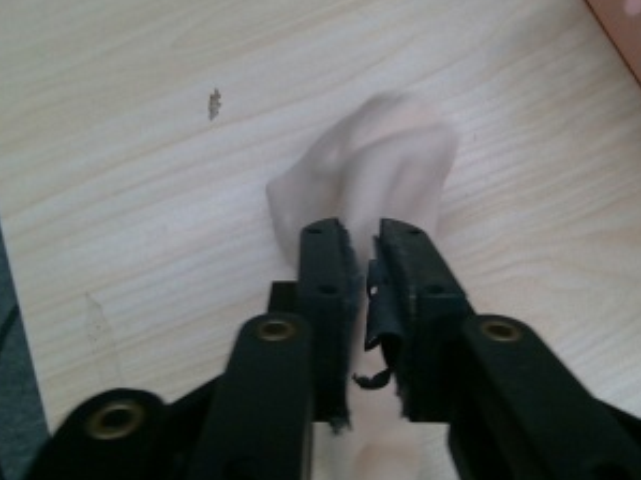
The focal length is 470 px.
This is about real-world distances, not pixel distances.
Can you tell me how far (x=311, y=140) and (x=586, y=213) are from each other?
12.2cm

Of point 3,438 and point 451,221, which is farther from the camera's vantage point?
point 3,438

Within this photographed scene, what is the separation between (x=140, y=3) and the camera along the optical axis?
23.4 centimetres

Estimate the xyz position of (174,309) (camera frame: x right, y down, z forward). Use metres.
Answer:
(-0.062, 0.029, 0.197)

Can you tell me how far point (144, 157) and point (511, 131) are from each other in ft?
0.545

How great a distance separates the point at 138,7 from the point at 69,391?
186 mm

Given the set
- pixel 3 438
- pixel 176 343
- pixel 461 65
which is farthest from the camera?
pixel 3 438

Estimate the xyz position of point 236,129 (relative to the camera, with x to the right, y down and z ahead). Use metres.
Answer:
(-0.039, -0.051, 0.214)

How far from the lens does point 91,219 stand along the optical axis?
0.208 metres

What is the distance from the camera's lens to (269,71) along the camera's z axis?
22.0 cm

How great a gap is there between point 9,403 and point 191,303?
0.862 meters

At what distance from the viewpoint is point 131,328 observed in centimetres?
19.6

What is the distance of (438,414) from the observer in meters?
0.080

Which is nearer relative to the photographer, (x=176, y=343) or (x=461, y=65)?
(x=176, y=343)

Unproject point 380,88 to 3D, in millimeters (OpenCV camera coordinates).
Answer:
(28, -70, 214)

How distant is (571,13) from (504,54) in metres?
0.039

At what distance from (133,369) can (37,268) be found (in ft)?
0.211

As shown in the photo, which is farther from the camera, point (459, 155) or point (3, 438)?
point (3, 438)

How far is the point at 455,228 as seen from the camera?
0.197 meters

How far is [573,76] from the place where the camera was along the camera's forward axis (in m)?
0.210

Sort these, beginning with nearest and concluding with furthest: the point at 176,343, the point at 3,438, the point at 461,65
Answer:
the point at 176,343, the point at 461,65, the point at 3,438

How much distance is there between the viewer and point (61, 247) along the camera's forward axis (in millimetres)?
206

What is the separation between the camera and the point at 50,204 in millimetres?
211
